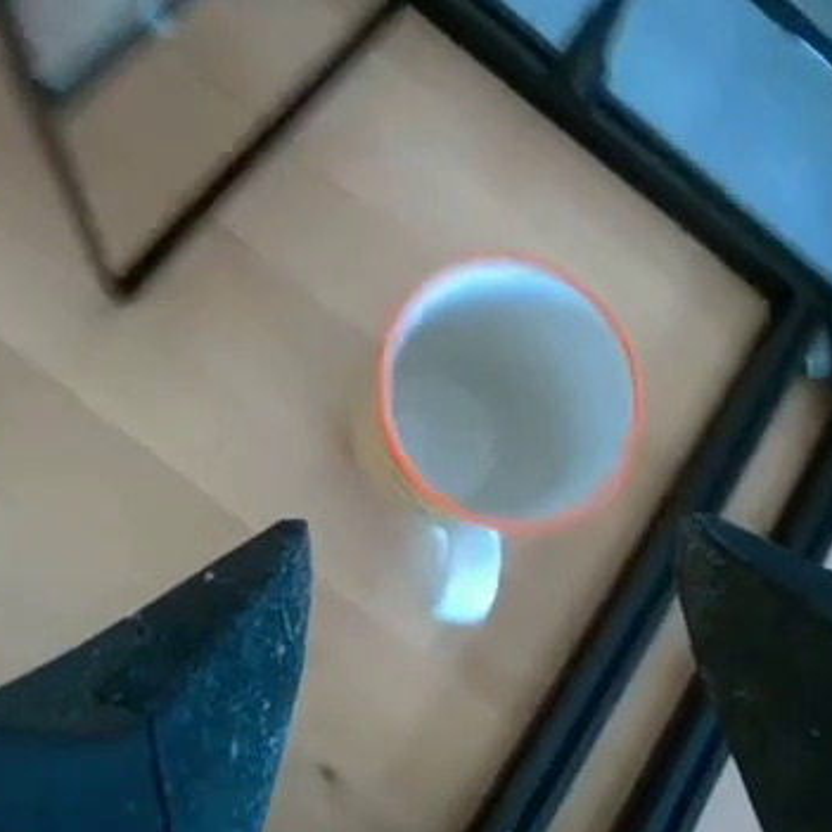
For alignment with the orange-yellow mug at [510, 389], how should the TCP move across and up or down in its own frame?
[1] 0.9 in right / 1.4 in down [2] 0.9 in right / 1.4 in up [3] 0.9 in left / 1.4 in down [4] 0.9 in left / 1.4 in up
[1]
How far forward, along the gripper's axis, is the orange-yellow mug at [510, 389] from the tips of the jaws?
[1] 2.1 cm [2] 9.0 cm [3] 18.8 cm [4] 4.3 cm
[3]
